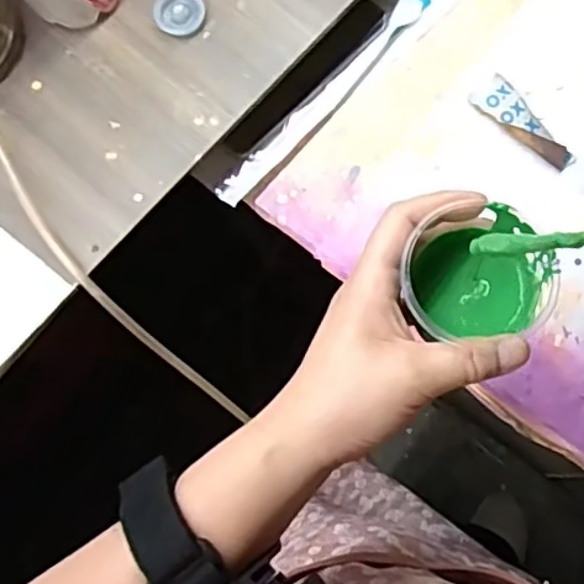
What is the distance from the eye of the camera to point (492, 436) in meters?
1.11

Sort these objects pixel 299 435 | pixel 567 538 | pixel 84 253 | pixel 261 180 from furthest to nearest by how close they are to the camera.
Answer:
pixel 567 538 → pixel 261 180 → pixel 84 253 → pixel 299 435

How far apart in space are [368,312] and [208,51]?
29.5 cm

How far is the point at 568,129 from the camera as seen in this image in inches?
20.20

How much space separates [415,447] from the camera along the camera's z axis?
1160mm

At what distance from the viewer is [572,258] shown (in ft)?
1.63

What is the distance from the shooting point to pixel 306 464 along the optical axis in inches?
11.45

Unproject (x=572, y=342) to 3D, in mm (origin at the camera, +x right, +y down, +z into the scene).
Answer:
(200, 36, 482)

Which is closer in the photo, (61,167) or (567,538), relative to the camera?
(61,167)

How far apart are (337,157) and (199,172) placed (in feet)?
0.33

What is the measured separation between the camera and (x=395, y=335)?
0.957 feet

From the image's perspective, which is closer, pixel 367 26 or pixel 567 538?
pixel 367 26

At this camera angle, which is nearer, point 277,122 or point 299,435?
point 299,435

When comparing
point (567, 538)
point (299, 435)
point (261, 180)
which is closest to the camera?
point (299, 435)

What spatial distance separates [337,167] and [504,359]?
284mm

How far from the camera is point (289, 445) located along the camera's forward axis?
0.29 metres

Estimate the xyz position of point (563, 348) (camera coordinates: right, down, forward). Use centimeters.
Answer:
(19.4, 4.1, 48.3)

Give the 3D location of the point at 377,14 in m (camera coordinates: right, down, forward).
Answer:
(0.068, -0.218, 0.547)

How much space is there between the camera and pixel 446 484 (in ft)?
3.73

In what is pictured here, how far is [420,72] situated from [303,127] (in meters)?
0.10

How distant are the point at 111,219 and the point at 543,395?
316mm

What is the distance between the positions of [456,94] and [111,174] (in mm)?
259

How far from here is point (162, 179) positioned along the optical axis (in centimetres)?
49.4
